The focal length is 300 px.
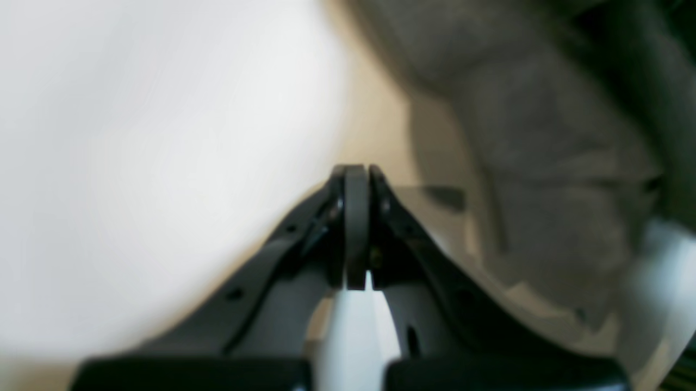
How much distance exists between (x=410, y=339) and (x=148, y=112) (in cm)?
11.0

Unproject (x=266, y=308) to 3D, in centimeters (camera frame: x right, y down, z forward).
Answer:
(-1.8, 2.3, 6.2)

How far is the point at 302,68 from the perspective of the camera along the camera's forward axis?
107 millimetres

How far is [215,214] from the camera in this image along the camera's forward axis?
0.106 metres

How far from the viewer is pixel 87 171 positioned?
0.319 ft

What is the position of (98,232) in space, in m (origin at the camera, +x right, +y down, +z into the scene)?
(-0.087, 0.011, 0.099)

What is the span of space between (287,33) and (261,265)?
0.272ft

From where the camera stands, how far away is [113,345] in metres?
0.104

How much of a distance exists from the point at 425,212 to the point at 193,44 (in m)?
0.106

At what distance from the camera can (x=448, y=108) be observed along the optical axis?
12.7 centimetres

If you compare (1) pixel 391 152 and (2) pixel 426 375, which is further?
(1) pixel 391 152

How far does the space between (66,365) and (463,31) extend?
0.622 ft

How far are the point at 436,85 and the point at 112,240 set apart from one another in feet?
0.442

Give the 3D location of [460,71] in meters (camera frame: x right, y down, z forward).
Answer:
(0.044, -0.052, 0.121)

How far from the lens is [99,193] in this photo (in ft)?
0.323

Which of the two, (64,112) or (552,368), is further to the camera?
(64,112)

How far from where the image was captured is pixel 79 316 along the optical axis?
0.101 metres

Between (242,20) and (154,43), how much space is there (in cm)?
3.0

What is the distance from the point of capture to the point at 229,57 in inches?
4.01

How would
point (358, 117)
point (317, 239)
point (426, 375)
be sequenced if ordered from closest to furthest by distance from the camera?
point (426, 375) → point (317, 239) → point (358, 117)

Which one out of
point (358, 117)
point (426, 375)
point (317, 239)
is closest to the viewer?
point (426, 375)

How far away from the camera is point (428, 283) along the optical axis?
0.067 m
